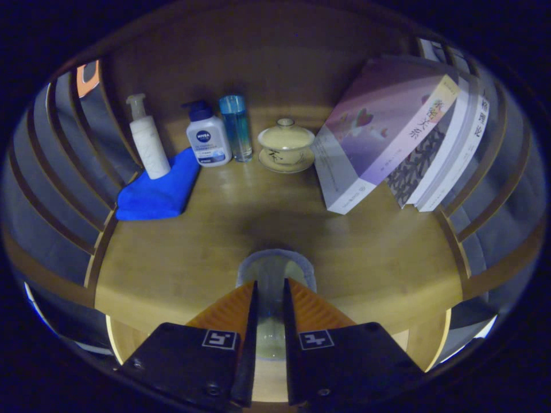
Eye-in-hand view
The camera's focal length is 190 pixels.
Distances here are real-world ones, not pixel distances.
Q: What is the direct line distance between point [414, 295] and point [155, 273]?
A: 11.7 inches
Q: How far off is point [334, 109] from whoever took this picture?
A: 9.0 inches
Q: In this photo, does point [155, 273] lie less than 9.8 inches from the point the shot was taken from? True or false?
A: true
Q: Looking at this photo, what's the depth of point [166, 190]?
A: 9.6 inches
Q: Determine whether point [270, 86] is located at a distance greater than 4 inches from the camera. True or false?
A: true
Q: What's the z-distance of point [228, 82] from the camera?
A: 7.6 inches
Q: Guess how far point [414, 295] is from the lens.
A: 5.3 inches
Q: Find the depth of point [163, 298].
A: 5.9 inches
